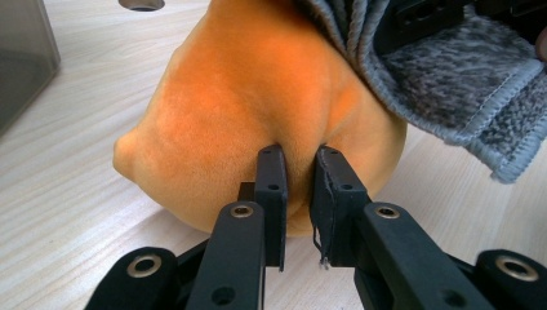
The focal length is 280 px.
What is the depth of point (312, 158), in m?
0.099
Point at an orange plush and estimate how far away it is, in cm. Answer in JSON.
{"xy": [261, 88], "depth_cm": 9.7}
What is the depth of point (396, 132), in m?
0.130
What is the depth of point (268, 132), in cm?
9.9
